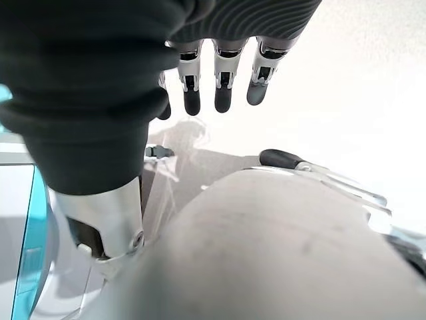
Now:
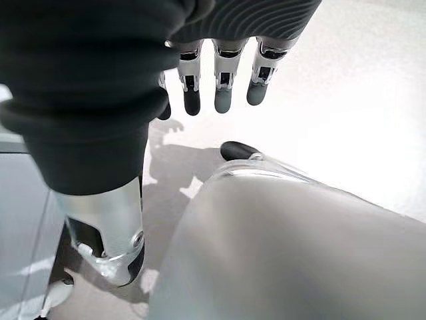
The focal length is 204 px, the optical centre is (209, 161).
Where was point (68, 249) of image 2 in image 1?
hidden
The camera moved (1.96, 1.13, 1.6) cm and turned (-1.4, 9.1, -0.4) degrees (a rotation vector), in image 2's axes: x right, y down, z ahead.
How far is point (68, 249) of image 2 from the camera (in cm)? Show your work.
Match in image 1: hidden, so can't triangulate
Estimated depth: about 78.4 cm
